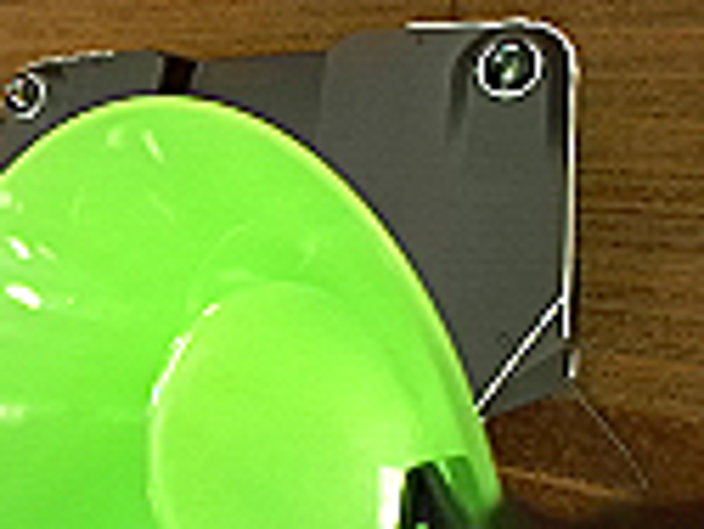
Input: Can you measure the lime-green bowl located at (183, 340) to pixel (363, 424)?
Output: 3.0in
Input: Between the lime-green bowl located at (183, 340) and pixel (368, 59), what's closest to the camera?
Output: The lime-green bowl located at (183, 340)
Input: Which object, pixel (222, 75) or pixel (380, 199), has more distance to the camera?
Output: Pixel (222, 75)
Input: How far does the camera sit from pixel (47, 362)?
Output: 6.9in
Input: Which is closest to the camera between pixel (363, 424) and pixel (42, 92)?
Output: Pixel (363, 424)
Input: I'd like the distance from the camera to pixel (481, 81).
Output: 17.0in
